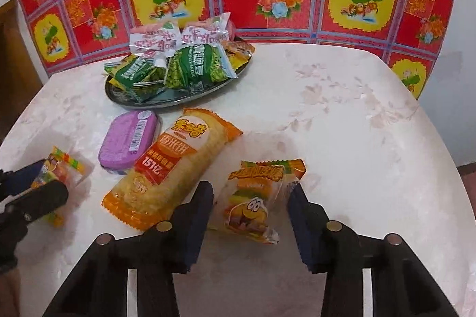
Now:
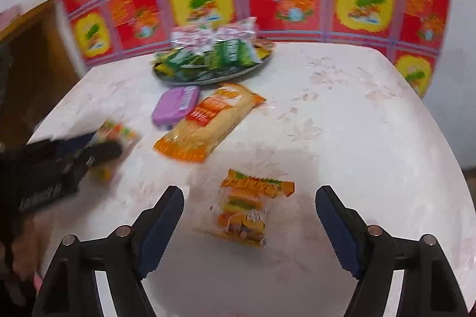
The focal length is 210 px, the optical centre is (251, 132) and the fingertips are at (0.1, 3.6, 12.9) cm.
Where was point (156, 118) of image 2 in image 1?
[103, 160]
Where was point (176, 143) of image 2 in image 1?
[127, 203]
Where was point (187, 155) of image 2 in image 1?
[142, 222]
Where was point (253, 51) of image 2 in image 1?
[226, 60]
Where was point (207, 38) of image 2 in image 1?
[171, 40]
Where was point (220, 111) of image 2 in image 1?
[179, 159]
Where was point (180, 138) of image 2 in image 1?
[131, 197]
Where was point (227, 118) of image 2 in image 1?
[188, 169]
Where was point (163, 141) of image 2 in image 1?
[112, 197]
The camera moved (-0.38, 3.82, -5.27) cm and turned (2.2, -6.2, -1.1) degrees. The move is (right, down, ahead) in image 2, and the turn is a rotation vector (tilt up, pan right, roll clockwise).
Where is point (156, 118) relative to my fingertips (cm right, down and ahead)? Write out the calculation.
In image 1: (103, 160)
Lens distortion: too large to triangulate
Depth ≈ 19.0 cm
Right of the camera ≈ -9.2 cm
Down from the camera ≈ -1.3 cm
From the fingertips = (right, down, depth) - fingertips = (-9.2, -1.3, 19.0) - (0.1, 3.6, 12.9) = (-9.3, -4.9, 6.1) cm
Between the fingers? no
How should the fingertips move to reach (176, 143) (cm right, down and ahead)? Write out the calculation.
In image 1: (127, 203)
Lens distortion: too large to triangulate
Depth ≈ 16.7 cm
Right of the camera ≈ -6.2 cm
Down from the camera ≈ 0.9 cm
From the fingertips = (right, down, depth) - fingertips = (-6.2, 0.9, 16.7) - (0.1, 3.6, 12.9) = (-6.3, -2.7, 3.8) cm
Between the fingers? no
